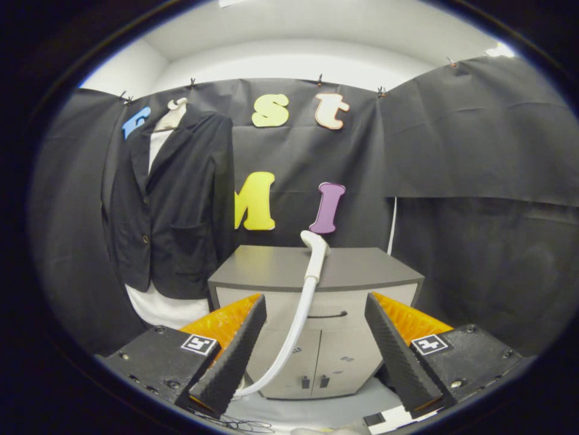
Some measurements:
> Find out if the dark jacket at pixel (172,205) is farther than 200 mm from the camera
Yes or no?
Yes.
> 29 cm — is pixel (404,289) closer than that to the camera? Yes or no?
No.
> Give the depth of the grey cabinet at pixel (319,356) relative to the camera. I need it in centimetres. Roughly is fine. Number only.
46
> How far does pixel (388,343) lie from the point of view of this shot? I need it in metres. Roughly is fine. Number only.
0.07
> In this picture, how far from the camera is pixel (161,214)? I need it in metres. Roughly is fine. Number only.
0.49
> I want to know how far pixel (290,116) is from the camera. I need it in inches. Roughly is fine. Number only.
38
